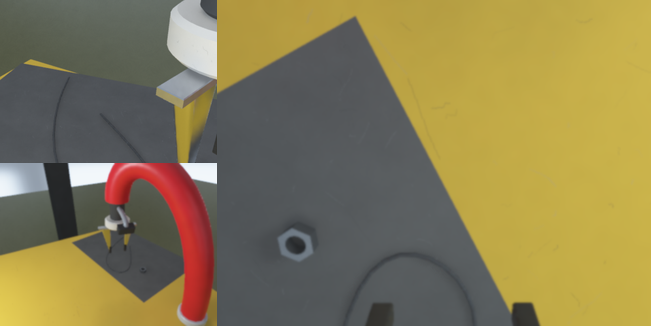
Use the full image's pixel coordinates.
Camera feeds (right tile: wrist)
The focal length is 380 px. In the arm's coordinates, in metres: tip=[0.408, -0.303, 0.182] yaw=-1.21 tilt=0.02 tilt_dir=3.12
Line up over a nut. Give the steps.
Nut: at (296, 249)
Going straight down, the gripper lands at: (454, 184)
Gap right in the picture ≈ -0.128 m
Gap up in the picture ≈ -0.054 m
Picture right, in the arm's axes = (cos(yaw), sin(yaw)) = (cos(-1.21), sin(-1.21)) = (0.353, -0.936)
Picture up, in the arm's axes = (-sin(yaw), cos(yaw)) = (0.936, 0.353)
Move = gap right · picture right + gap up · picture up = -0.128 · (0.353, -0.936) + (-0.054) · (0.936, 0.353) = (-0.096, 0.101) m
New position = tip + move = (0.408, -0.303) + (-0.096, 0.101) = (0.312, -0.202) m
Distance to move = √((-0.096)² + 0.101²) = 0.139 m
Lined up to begin with (within 0.02 m)? 0.139 ≥ 0.02, so no
